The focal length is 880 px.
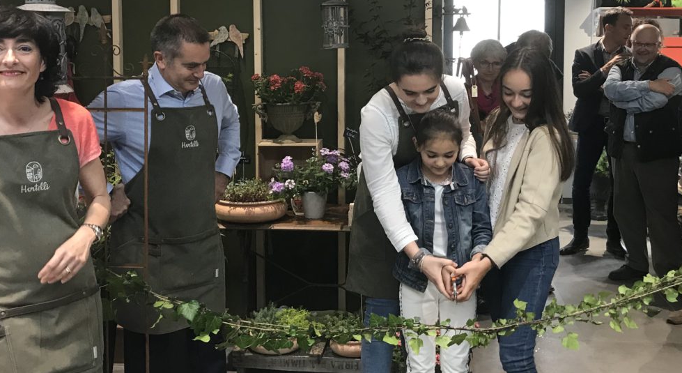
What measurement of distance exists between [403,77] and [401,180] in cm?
35

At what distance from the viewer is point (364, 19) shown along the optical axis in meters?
4.76

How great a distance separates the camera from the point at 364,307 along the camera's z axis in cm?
429

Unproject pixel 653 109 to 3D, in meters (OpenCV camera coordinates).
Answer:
(1.83, -0.45, 5.16)

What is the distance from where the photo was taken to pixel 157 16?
15.9 ft

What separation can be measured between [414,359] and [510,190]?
68 centimetres

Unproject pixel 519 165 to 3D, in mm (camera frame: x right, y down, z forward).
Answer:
(587, -69, 2902)

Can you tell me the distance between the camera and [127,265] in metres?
2.81

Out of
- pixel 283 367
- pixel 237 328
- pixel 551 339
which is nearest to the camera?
pixel 237 328

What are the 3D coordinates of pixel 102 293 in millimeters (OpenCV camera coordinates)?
(-901, 406, 3328)

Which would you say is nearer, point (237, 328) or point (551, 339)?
point (237, 328)

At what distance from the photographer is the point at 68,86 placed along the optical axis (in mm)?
2393

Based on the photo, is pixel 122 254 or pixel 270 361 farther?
pixel 270 361

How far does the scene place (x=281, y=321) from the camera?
3943 millimetres

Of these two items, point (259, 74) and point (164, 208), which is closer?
point (164, 208)

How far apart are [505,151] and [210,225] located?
1.08 meters

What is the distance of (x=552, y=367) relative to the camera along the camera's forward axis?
441cm

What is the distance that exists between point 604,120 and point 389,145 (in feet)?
12.6

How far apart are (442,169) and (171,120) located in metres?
0.93

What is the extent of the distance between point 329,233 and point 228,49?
1148 millimetres

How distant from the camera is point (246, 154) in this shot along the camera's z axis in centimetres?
486

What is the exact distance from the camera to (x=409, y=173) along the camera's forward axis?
2.95m

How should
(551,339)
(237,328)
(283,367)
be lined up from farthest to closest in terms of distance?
1. (551,339)
2. (283,367)
3. (237,328)
